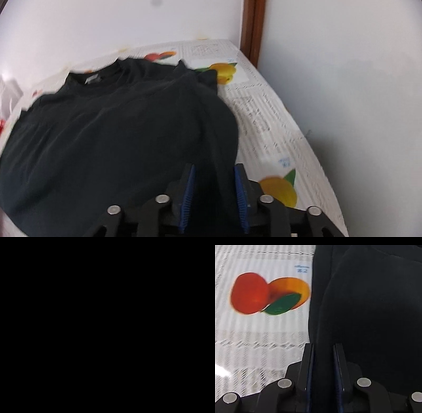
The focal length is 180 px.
* **the cloth at <412, 315> depth:** 15.1cm
* **point <420, 359> depth:** 13.8cm
* **point <376, 358> depth:** 13.3cm
* **point <346, 375> depth:** 8.1cm
